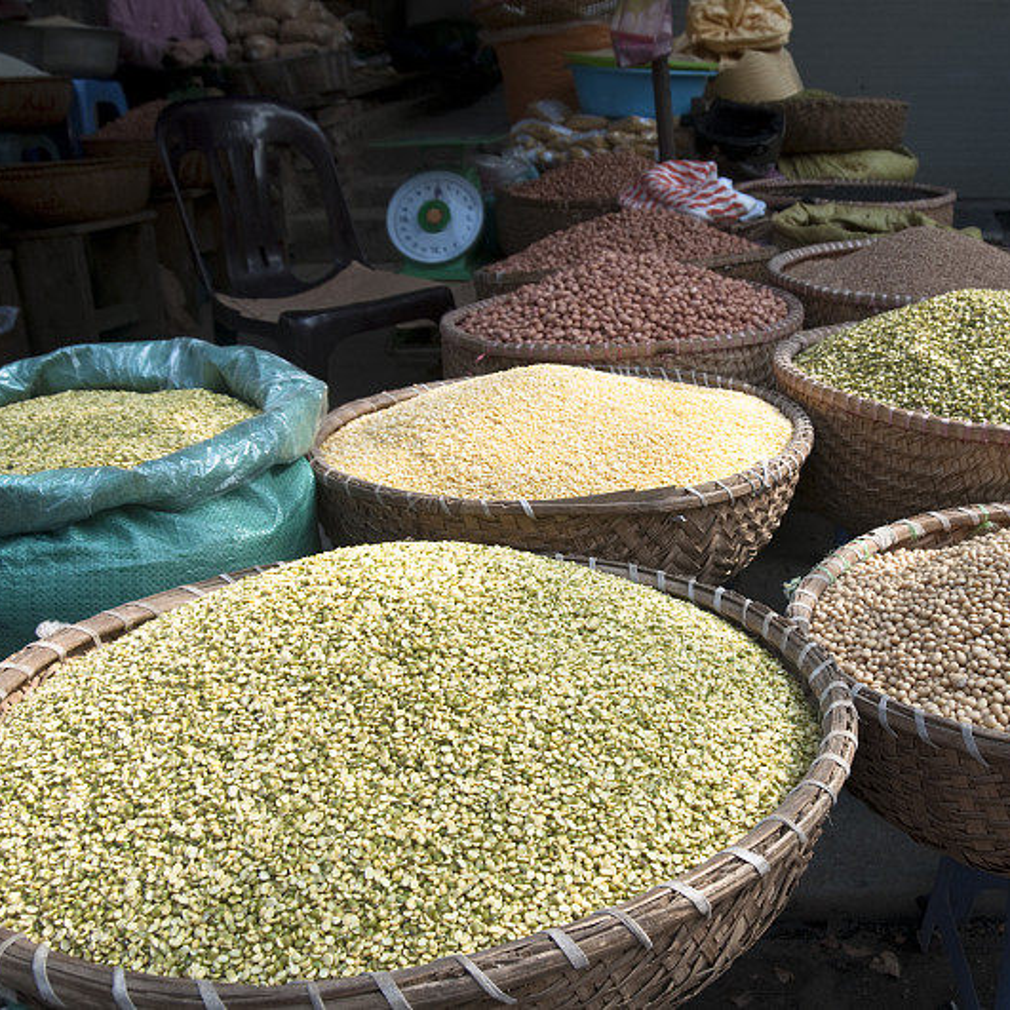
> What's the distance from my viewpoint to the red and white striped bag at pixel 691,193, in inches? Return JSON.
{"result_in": 120.4}
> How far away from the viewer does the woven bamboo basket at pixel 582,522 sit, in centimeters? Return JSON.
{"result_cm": 174.6}
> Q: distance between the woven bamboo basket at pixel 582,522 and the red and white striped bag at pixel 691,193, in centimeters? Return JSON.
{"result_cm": 145.6}
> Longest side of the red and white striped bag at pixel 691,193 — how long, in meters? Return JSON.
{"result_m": 0.263}
